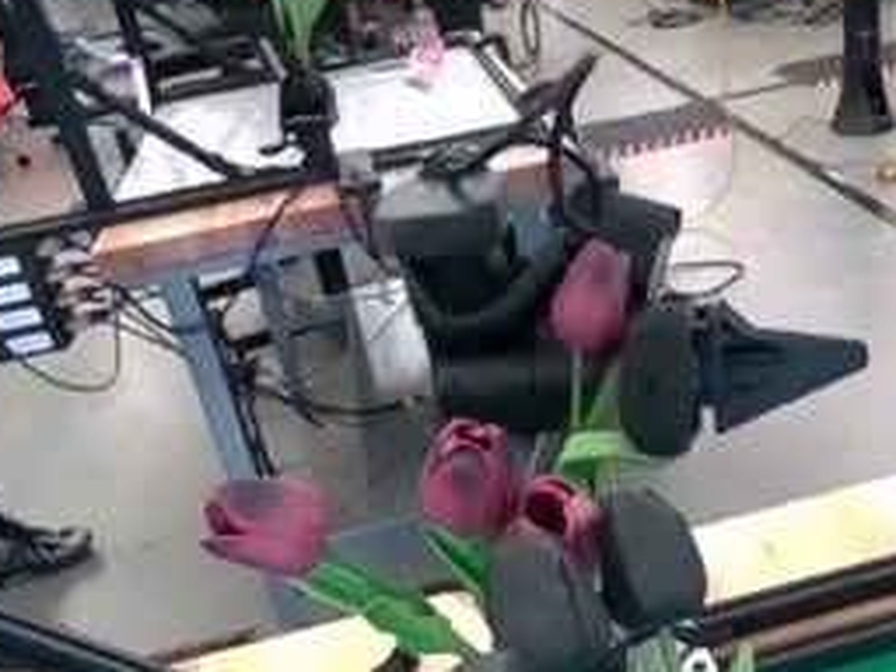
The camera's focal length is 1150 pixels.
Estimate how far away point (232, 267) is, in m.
1.815
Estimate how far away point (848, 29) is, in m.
4.287
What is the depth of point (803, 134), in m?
4.368
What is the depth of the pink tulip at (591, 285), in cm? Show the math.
True size ≈ 5.0 cm
Edge pixels: (583, 355), (597, 244)
Size in the image = √((597 - 583)² + (355 - 244)²) = 112 px
Distance from the camera = focal length × true size / size in the image = 1150 × 5.0 / 112 = 51.3 cm
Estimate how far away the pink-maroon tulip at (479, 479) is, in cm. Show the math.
True size ≈ 3.2 cm
Edge pixels: (421, 479), (516, 479)
Size in the image = 516 - 421 = 95 px
Distance from the camera = focal length × true size / size in the image = 1150 × 3.2 / 95 = 38.7 cm
